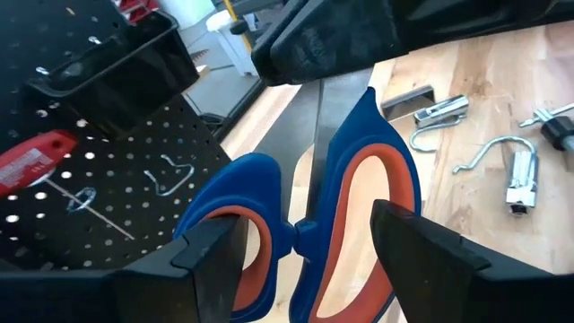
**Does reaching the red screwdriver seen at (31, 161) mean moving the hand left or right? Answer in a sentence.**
The side of the gripper that the red screwdriver seen at (31, 161) is on is the left.

